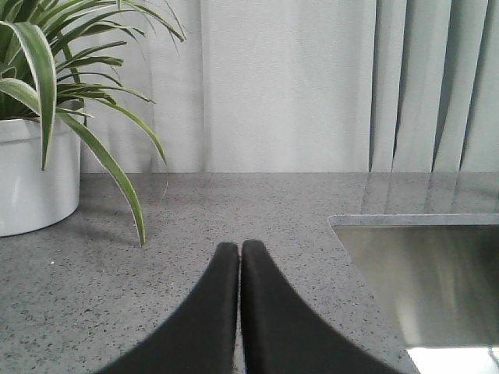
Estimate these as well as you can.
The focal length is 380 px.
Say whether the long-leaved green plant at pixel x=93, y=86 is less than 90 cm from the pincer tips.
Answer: yes
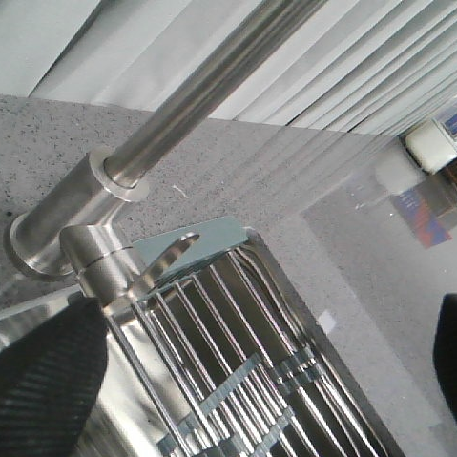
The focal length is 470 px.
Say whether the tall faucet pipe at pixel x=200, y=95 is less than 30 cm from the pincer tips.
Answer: yes
